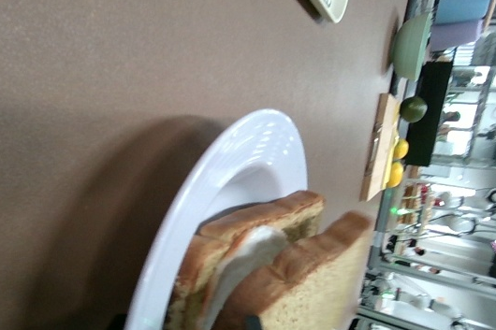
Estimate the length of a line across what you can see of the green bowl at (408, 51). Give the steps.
Actual size ~ 5.9 cm
Edge pixels: (394, 41), (424, 47)
Size in the image = sqrt((424 - 394)**2 + (47 - 41)**2) = 31 px
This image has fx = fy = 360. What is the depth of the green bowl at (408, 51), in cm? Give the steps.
Distance from the camera = focal length * actual size / size in the image = 360 * 5.9 / 31 = 68.5 cm
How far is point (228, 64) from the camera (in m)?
0.212
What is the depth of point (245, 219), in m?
0.213
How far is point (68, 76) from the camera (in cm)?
12.3
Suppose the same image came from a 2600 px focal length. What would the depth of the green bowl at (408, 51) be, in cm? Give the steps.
Distance from the camera = focal length * actual size / size in the image = 2600 * 5.9 / 31 = 494.8 cm
